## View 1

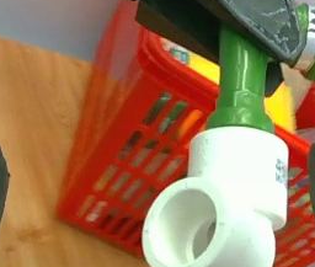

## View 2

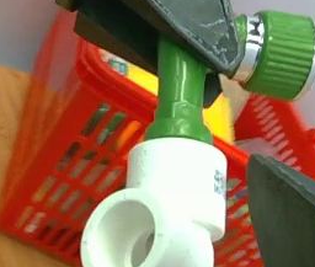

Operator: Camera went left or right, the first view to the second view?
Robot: right
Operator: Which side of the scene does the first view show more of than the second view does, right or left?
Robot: left
